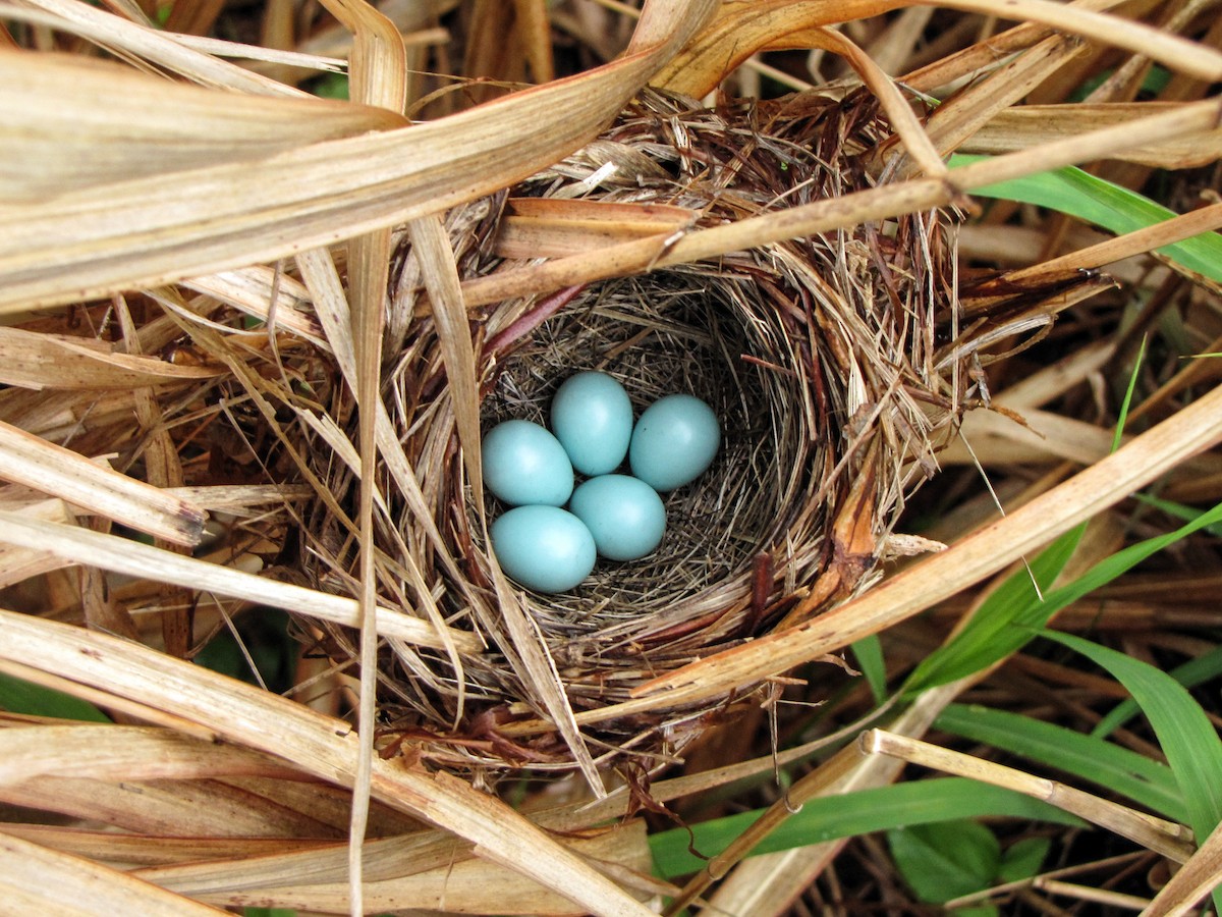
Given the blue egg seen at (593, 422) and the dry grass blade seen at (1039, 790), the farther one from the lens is the blue egg.
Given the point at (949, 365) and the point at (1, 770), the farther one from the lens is the point at (949, 365).
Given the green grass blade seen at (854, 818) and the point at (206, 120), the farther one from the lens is the green grass blade seen at (854, 818).
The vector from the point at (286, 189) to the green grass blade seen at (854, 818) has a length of 17.8 cm.
